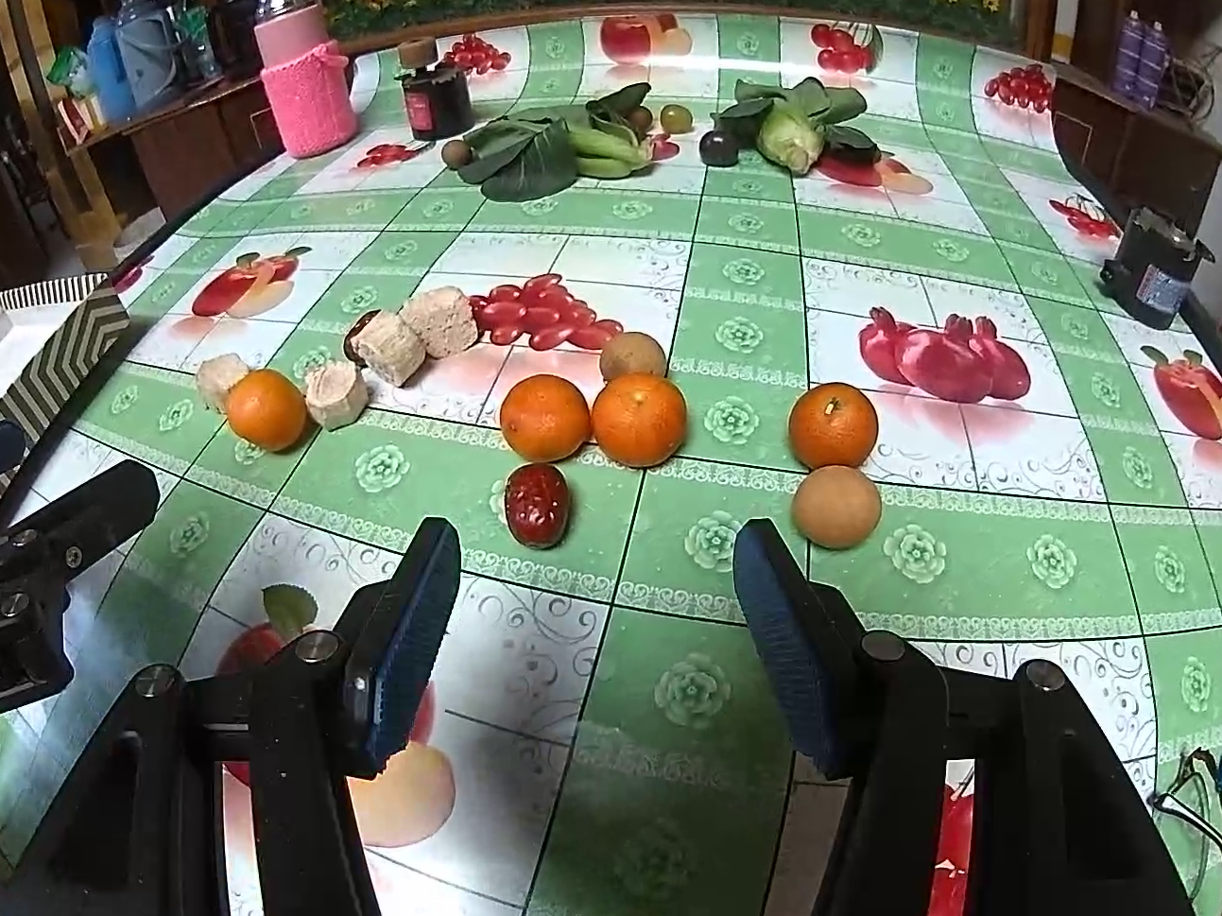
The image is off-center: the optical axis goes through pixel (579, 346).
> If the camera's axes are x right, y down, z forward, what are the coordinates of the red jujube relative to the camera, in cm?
(-1.5, 3.7, 17.6)
